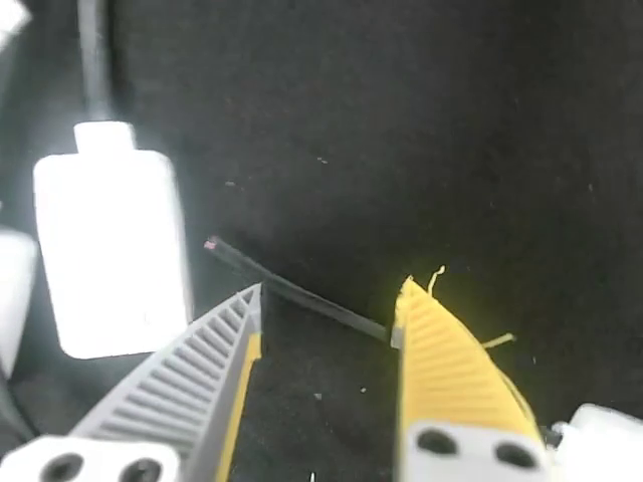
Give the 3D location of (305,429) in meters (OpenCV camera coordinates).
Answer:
(-0.001, 0.064, 0.151)

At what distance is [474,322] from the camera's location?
0.152 metres

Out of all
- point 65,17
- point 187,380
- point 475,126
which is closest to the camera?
point 187,380

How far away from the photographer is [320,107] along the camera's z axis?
13.6 centimetres

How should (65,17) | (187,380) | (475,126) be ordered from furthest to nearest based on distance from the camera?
1. (475,126)
2. (65,17)
3. (187,380)

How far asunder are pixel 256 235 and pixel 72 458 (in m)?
0.079

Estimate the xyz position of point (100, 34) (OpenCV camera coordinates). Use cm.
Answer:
(-5.7, -5.4, 12.4)

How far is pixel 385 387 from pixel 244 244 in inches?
2.62

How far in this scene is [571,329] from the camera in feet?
0.515

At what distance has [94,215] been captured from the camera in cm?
11.9

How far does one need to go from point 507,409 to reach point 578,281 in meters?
0.090

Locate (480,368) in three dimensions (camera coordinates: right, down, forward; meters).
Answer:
(0.035, 0.027, 0.095)

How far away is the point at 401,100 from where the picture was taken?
139 millimetres

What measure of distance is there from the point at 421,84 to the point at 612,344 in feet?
0.369

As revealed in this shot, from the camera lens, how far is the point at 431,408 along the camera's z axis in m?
0.085

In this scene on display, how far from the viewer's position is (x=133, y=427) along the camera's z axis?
81 mm

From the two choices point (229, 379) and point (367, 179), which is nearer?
point (229, 379)

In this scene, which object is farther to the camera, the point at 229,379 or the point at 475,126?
the point at 475,126

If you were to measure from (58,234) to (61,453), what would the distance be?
0.213ft

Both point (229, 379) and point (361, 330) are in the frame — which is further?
point (361, 330)

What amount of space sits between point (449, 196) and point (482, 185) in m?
0.011

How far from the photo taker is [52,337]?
136mm

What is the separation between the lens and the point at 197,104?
13.2 cm
